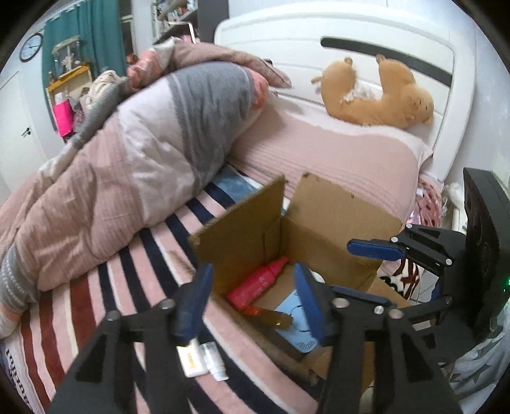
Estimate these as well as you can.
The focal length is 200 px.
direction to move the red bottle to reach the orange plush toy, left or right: right
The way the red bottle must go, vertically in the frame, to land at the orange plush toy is up.
